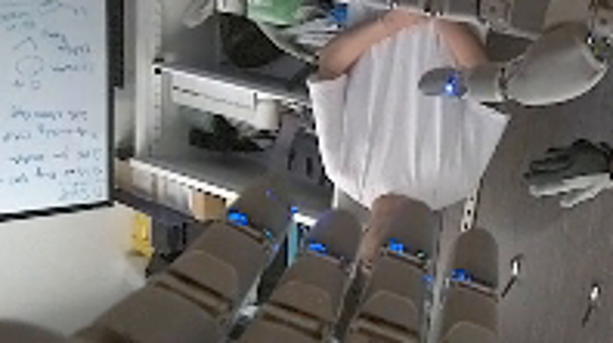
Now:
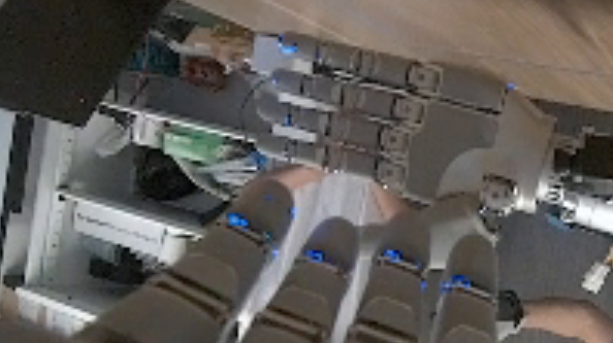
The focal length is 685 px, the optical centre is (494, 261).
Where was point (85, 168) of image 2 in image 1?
[175, 39]
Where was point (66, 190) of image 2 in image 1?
[161, 62]
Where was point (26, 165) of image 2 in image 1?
[122, 39]
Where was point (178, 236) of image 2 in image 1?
[267, 101]
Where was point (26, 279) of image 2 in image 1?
[136, 151]
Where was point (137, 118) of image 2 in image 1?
out of view
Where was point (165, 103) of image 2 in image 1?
out of view
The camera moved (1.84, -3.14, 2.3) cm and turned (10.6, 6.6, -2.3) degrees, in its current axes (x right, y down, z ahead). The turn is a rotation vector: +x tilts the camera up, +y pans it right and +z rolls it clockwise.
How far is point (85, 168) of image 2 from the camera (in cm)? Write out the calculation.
In image 1: (175, 39)
Lens distortion: small, but non-square pixels can throw off triangulation
Depth by eye ≈ 226.7 cm
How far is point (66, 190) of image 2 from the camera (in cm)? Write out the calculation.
In image 1: (161, 62)
Lens distortion: small, but non-square pixels can throw off triangulation
Depth by eye ≈ 220.9 cm
